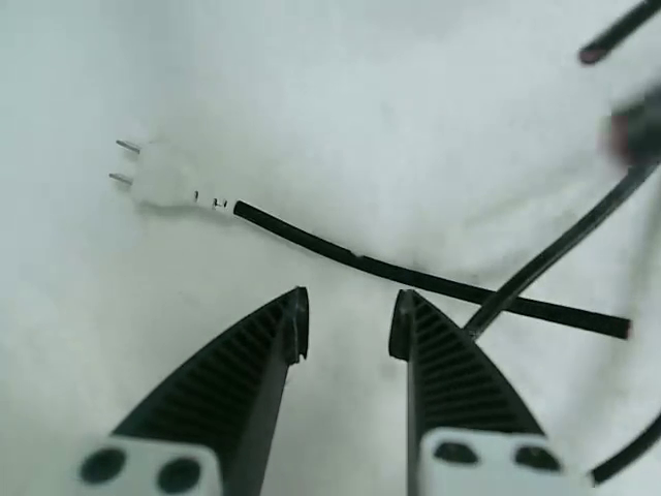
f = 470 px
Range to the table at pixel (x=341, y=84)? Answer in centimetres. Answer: 16.6
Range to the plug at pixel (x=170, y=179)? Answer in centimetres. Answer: 19.4
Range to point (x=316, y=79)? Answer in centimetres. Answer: 16.9
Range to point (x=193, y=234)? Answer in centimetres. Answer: 19.6
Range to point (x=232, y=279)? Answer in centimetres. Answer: 19.3
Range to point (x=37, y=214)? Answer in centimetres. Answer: 22.3
